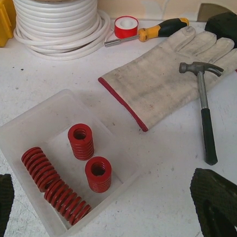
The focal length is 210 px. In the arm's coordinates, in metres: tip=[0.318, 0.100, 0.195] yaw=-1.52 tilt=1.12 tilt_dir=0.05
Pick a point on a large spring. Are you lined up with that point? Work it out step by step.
Large spring: at (39, 167)
Going straight down, the gripper lands at: (102, 234)
Error right in the image ≈ -0.077 m
Error up in the image ≈ 0.069 m
Image right, in the arm's axes = (cos(yaw), sin(yaw)) = (cos(-1.52), sin(-1.52)) = (0.051, -0.999)
Image up, in the arm's axes = (-sin(yaw), cos(yaw)) = (0.999, 0.051)
Move = error right * image right + error up * image up = -0.077 * (0.051, -0.999) + 0.069 * (0.999, 0.051) = (0.065, 0.080) m
Goal = tip + move = (0.318, 0.100) + (0.065, 0.080) = (0.383, 0.180) m
Distance to move = sqrt(0.065^2 + 0.080^2) = 0.103 m
Lined up (within 0.02 m)? 0.103 >= 0.02, so no
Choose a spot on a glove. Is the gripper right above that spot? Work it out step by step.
Glove: at (168, 77)
Going straight down, the gripper lands at: (102, 234)
Error right in the image ≈ 0.114 m
Error up in the image ≈ 0.227 m
Image right, in the arm's axes = (cos(yaw), sin(yaw)) = (cos(-1.52), sin(-1.52)) = (0.051, -0.999)
Image up, in the arm's axes = (-sin(yaw), cos(yaw)) = (0.999, 0.051)
Move = error right * image right + error up * image up = 0.114 * (0.051, -0.999) + 0.227 * (0.999, 0.051) = (0.233, -0.102) m
Goal = tip + move = (0.318, 0.100) + (0.233, -0.102) = (0.551, -0.002) m
Distance to move = sqrt(0.233^2 + (-0.102)^2) = 0.254 m
Lined up (within 0.02 m)? 0.254 >= 0.02, so no
